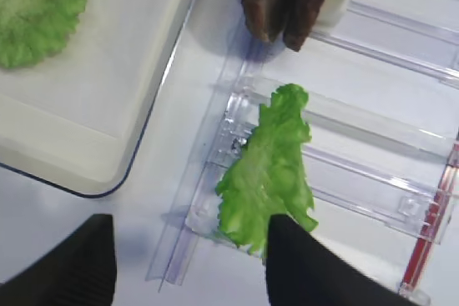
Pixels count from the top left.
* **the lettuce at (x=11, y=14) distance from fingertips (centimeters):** 26.7
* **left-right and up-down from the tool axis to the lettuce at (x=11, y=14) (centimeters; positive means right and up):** (-13.7, 5.0)
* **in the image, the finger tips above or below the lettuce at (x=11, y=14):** below
